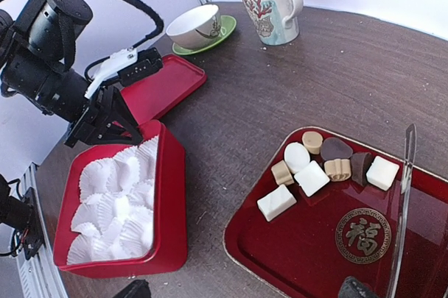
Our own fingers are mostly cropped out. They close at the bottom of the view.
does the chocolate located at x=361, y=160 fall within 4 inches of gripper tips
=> nope
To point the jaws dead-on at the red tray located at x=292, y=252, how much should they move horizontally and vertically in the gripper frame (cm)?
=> right: 4.9 centimetres / down: 8.4 centimetres
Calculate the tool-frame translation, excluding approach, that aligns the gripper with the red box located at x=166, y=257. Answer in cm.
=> left: 7.5 centimetres / down: 9.3 centimetres
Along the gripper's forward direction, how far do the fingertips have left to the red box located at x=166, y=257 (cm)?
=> 11.1 centimetres
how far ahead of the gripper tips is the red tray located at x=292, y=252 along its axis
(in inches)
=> 4.4 inches
